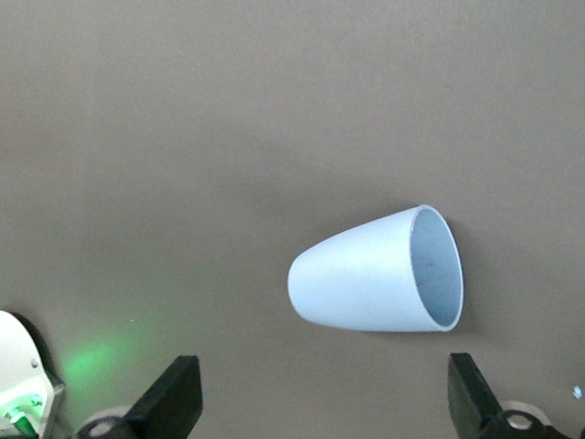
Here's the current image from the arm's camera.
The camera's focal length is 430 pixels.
### Under 21 cm from my fingertips to the cup?
yes

